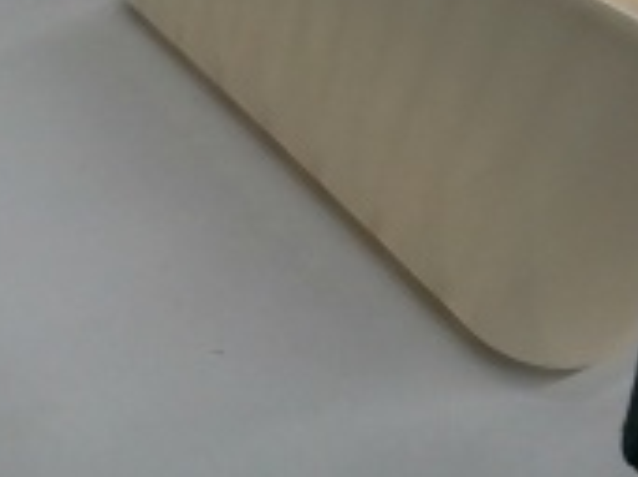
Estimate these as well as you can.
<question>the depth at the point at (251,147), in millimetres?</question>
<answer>244 millimetres</answer>
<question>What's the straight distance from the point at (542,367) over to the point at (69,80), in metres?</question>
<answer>0.161 metres</answer>
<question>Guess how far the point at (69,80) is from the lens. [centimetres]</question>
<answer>24.9 centimetres</answer>
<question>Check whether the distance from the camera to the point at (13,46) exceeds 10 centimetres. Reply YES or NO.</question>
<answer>YES</answer>
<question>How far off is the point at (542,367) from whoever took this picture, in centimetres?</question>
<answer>20.7 centimetres</answer>
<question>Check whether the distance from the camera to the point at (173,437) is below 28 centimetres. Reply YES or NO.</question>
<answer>YES</answer>
